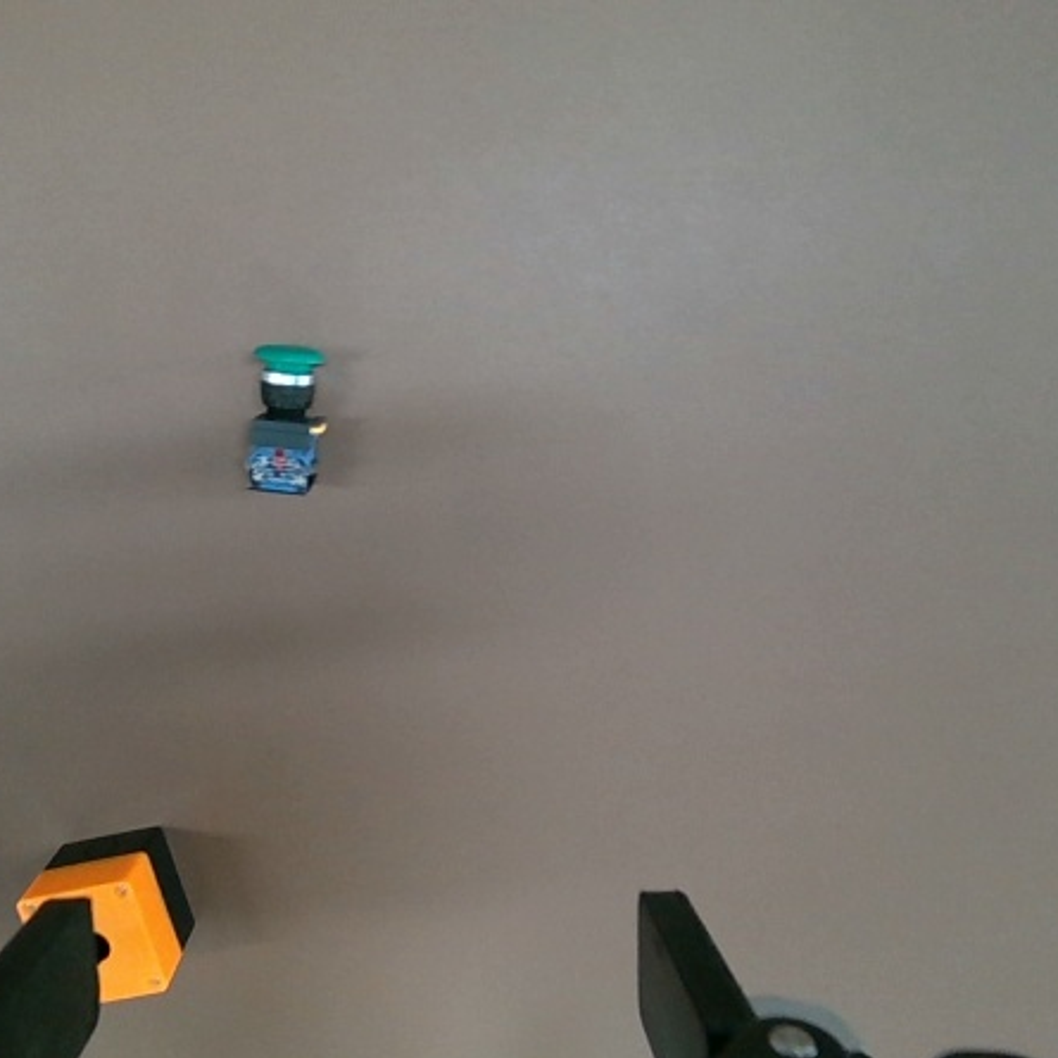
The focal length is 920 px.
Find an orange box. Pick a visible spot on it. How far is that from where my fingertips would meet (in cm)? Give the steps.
Where the fingertips would meet: pixel (368, 909), depth ≈ 16.4 cm
Orange box: pixel (110, 916), depth ≈ 53.9 cm
Ahead = object depth − fingertip depth = 53.9 − 16.4 = 37.5 cm
Right of the fingertips ≈ -17.6 cm
Down from the fingertips ≈ 14.2 cm
Distance = √(ahead² + right² + down²) = √(37.5² + (-17.6)² + 14.2²) = 43.8 cm
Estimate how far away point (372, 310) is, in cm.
50.8
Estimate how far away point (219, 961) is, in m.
0.619
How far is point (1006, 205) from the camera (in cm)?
48.2
